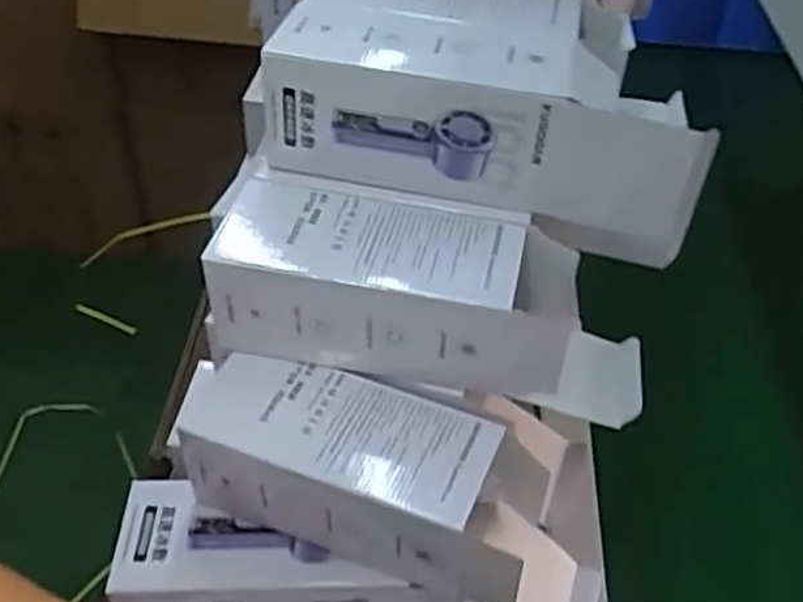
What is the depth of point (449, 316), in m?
0.430
